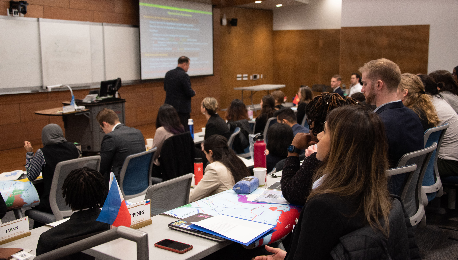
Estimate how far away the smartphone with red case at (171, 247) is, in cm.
140.1
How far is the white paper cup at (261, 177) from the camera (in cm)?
213.3
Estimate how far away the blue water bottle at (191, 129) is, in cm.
446.9
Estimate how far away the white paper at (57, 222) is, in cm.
186.9
